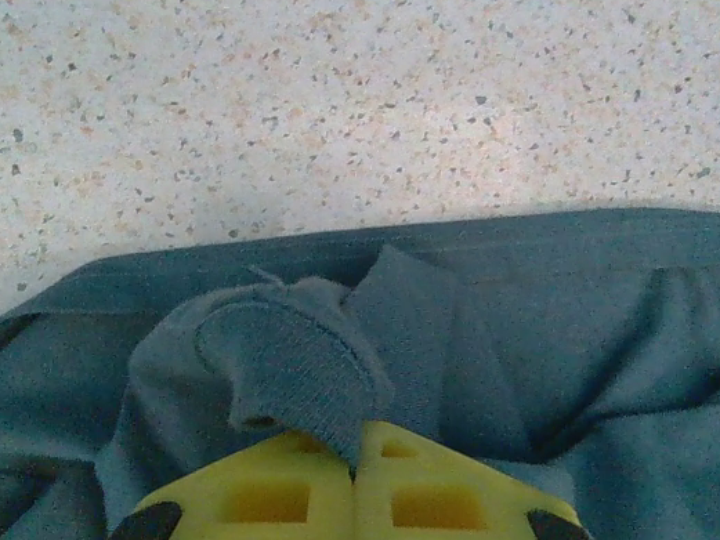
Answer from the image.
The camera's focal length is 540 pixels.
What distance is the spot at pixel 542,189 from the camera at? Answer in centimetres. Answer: Somewhere near 22.1 cm.
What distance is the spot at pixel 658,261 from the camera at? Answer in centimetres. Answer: Somewhere near 22.8 cm.
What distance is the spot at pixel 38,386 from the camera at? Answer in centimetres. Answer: Somewhere near 17.1 cm.
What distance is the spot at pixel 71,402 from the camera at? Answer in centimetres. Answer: Somewhere near 17.3 cm.
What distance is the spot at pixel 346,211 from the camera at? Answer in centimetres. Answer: Somewhere near 20.4 cm.
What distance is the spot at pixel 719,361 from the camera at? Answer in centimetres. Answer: Somewhere near 23.5 cm.
